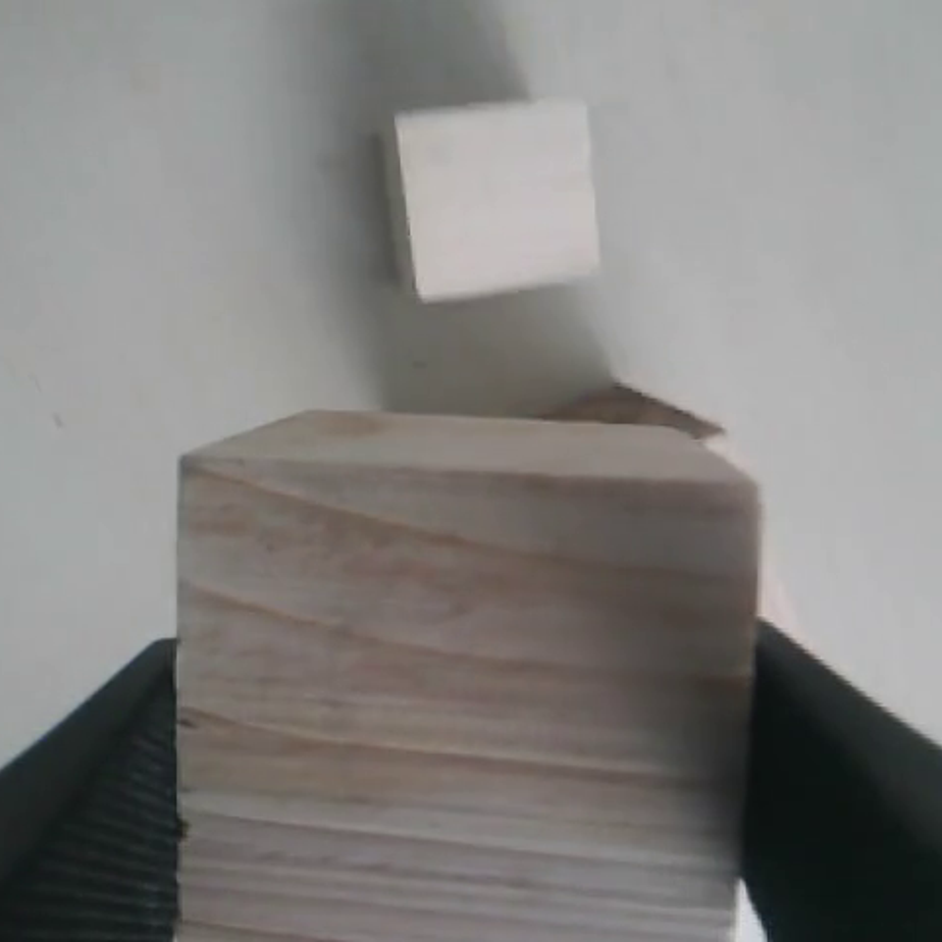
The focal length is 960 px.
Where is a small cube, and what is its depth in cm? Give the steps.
Location: (493, 214)
Opposite edges: (484, 104), (502, 292)
Span in pixels = sqrt((502 - 484)^2 + (292 - 104)^2) = 189 px
True span ≈ 4.7 cm
Depth = focal length * true span / span in pixels = 960 * 4.7 / 189 = 23.9 cm
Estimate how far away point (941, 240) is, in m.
0.33
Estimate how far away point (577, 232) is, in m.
0.26
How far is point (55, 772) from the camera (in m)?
0.09
